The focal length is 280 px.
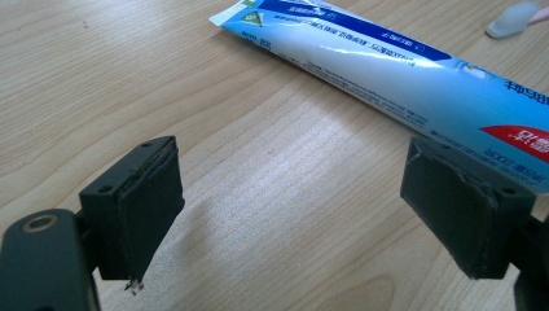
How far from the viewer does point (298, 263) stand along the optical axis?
116 millimetres

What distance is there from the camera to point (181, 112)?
0.146 metres

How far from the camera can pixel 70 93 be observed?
0.480ft

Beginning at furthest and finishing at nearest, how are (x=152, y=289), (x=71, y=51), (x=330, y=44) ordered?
(x=71, y=51)
(x=330, y=44)
(x=152, y=289)

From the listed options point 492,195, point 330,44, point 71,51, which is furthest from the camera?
point 71,51

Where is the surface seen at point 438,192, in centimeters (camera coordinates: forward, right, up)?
(8.1, 4.8, -1.1)

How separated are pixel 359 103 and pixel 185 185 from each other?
102 millimetres

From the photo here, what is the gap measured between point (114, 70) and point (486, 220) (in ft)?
0.578

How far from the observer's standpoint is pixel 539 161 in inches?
4.38

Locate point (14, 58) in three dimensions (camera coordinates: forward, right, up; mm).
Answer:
(154, -143, 53)

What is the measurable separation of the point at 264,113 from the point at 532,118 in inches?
4.51

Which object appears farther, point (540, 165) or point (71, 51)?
point (71, 51)

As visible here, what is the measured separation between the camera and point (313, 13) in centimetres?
15.0

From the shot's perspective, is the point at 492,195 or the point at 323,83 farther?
the point at 323,83

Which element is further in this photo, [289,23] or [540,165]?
[289,23]

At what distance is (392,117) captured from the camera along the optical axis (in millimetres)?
144

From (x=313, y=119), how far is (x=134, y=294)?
0.370ft

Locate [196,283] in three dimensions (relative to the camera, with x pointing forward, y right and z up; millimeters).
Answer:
(111, -31, -51)

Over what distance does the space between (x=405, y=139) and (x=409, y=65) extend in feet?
0.129

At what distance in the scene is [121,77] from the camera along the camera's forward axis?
153mm

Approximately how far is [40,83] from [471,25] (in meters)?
0.268

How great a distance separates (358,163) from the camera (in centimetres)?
13.9

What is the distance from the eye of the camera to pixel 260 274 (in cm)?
11.4
